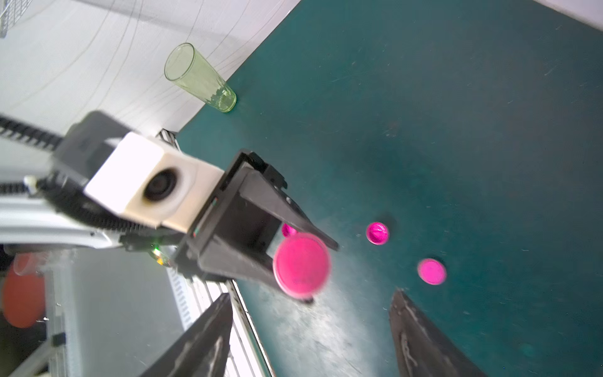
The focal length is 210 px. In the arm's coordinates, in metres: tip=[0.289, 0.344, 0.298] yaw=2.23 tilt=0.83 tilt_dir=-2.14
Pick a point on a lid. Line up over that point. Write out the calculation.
Lid: at (301, 264)
Going straight down, the gripper lands at: (367, 269)
Error right in the image ≈ -0.010 m
Error up in the image ≈ 0.015 m
Image right, in the arm's axes = (cos(yaw), sin(yaw)) = (cos(2.23), sin(2.23)) = (-0.612, 0.790)
Image up, in the arm's axes = (-sin(yaw), cos(yaw)) = (-0.790, -0.612)
Move = error right * image right + error up * image up = -0.010 * (-0.612, 0.790) + 0.015 * (-0.790, -0.612) = (-0.006, -0.017) m
Target = tip + move = (0.289, 0.344) + (-0.006, -0.017) = (0.283, 0.327) m
Length of the move = sqrt((-0.006)^2 + (-0.017)^2) = 0.018 m
Lined up before the move (within 0.02 m)? 0.018 < 0.02, so yes
